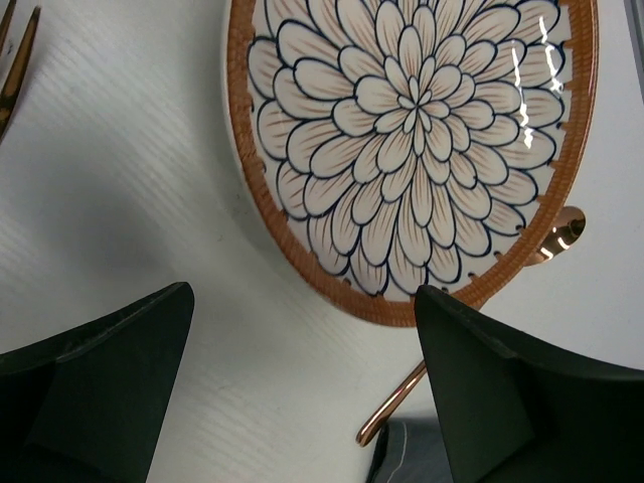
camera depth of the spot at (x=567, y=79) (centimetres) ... 21.0
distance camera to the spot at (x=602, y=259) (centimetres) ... 33.9
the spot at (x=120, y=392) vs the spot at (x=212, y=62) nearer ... spot at (x=120, y=392)
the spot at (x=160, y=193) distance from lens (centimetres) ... 15.0
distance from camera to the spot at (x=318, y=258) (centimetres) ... 16.4
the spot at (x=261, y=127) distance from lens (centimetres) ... 15.6
